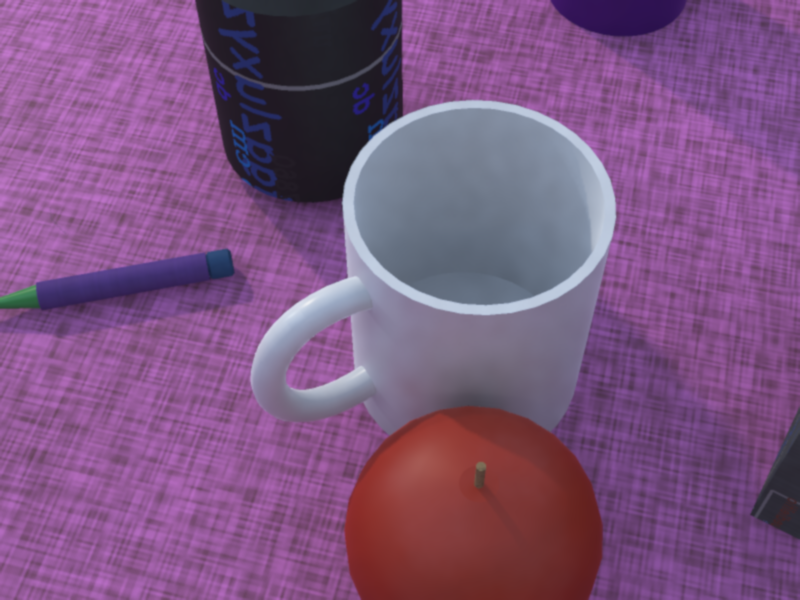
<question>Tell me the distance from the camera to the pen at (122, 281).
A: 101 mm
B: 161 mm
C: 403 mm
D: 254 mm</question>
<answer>C</answer>
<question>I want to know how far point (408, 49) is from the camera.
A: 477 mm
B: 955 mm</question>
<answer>A</answer>
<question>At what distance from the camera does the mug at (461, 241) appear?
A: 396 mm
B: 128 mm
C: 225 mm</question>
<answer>A</answer>
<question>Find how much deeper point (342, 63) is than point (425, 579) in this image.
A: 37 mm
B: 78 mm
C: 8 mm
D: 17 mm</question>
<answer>B</answer>
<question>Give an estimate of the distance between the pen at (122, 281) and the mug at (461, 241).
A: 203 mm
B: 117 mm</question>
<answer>B</answer>
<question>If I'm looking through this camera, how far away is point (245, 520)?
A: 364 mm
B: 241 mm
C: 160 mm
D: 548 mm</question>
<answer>A</answer>
